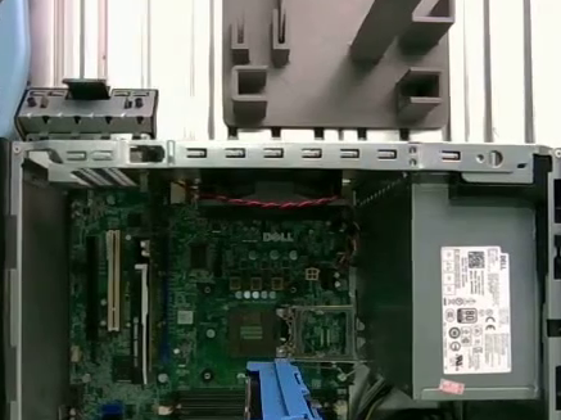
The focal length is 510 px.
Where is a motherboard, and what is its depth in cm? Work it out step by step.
Position in the image: (191, 287)
Endpoints: (71, 329), (356, 331)
Span in pixels = √((356 − 71)² + (331 − 329)²) = 285 px
Actual span ≈ 24.7 cm
Distance from the camera = focal length × actual span / span in pixels = 510 × 24.7 / 285 = 44.2 cm
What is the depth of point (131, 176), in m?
0.386
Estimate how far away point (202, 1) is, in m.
0.463
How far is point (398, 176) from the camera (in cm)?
32.2
